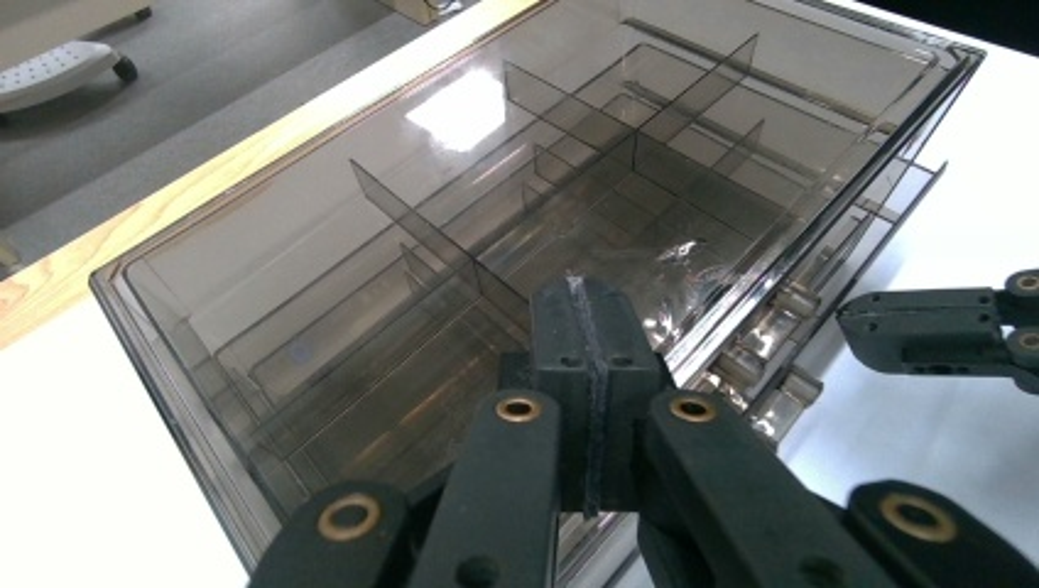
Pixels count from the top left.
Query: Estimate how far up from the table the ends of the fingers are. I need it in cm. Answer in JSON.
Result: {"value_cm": 10.8}
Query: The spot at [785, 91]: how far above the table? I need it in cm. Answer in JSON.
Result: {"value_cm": 7.2}
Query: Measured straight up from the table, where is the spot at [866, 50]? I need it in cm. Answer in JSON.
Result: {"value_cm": 9.6}
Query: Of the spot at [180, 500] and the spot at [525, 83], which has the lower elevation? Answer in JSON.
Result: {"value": "spot at [180, 500]"}
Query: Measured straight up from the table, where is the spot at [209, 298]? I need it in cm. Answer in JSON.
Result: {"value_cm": 7.2}
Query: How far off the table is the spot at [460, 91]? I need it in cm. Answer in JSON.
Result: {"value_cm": 8.5}
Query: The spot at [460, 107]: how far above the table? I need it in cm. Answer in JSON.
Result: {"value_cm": 7.9}
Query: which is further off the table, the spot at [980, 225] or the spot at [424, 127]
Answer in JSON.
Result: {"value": "spot at [424, 127]"}
